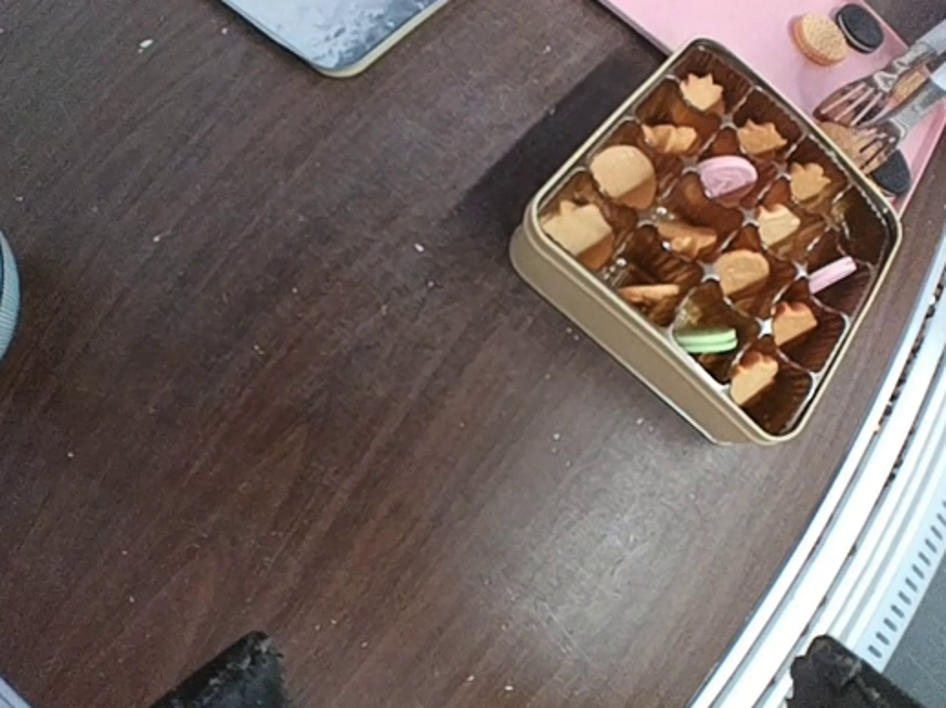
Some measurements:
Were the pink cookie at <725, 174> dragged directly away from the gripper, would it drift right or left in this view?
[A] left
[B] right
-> B
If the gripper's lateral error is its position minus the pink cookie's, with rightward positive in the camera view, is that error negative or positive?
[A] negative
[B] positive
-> A
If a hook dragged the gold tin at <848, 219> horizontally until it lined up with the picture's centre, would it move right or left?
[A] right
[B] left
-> B
